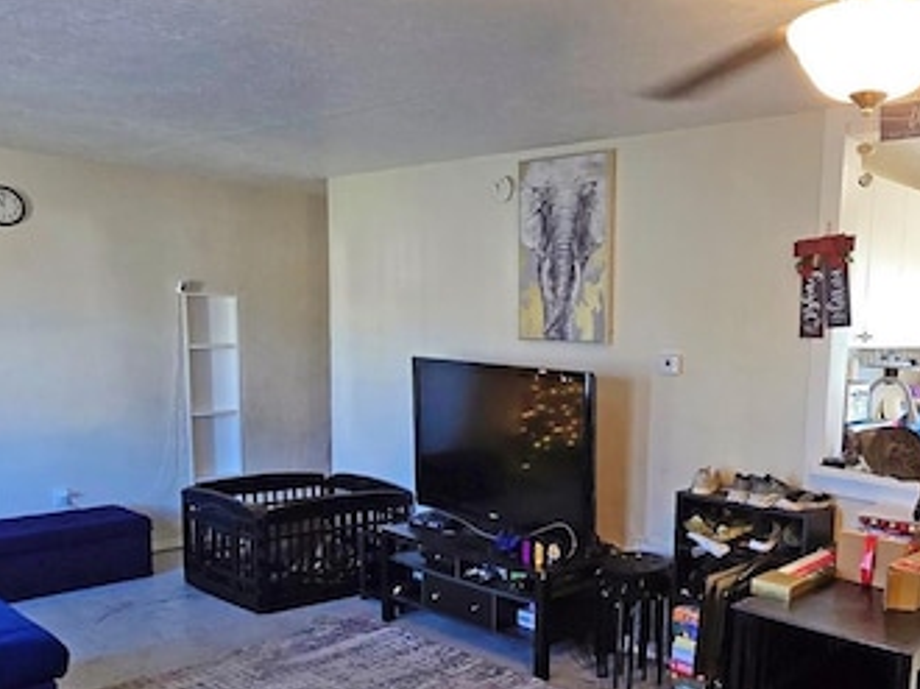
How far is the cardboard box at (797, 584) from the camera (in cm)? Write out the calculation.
Opposite edges: (751, 594), (833, 565)
Real size ≈ 27.9 cm
Apparent size = √((833 - 751)² + (594 - 565)²) = 87 px
Focal length ≈ 860 px
Depth = focal length · real size / apparent size = 860 · 27.9 / 87 = 275.8 cm
